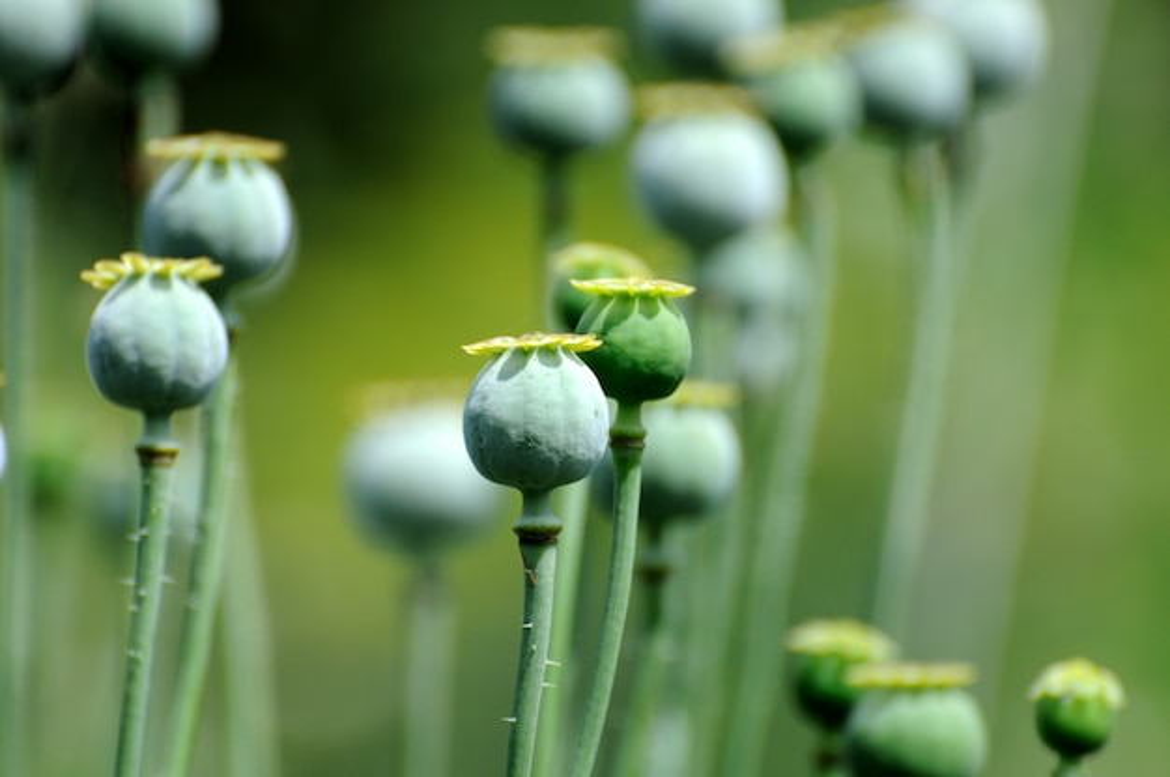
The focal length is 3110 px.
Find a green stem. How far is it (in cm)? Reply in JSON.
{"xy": [918, 400], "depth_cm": 116.1}
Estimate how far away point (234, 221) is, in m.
0.893
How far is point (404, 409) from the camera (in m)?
1.217
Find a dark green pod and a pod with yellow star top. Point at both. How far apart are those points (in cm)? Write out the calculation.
Dark green pod: pixel (636, 337), depth ≈ 82.6 cm
Pod with yellow star top: pixel (219, 204), depth ≈ 89.2 cm
Difference across the image ≈ 12.5 cm
Depth difference = 89.2 - 82.6 = 6.6 cm
Distance = √(difference across the image² + depth difference²) = √(12.5² + 6.6²) = 14.1 cm
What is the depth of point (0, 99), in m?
1.068
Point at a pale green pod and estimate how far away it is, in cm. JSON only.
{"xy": [154, 335], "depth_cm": 82.4}
